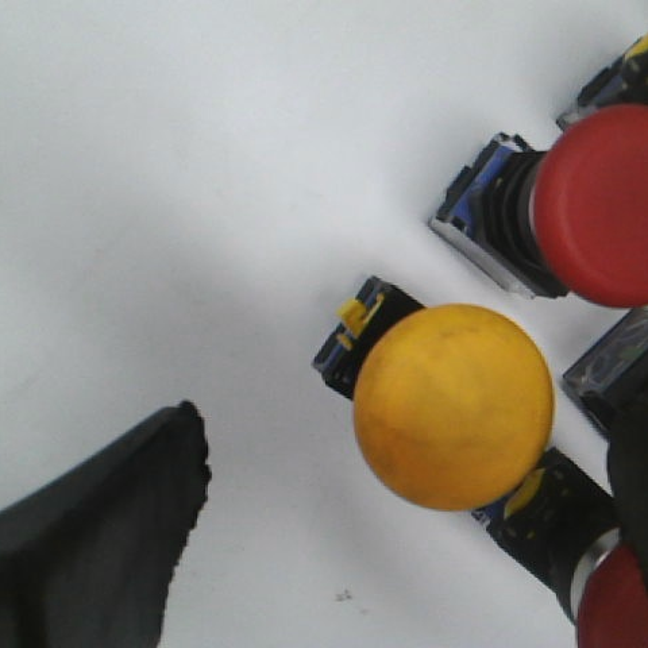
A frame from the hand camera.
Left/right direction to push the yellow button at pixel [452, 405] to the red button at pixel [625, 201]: right.
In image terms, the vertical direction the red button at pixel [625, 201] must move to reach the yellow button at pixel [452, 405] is down.
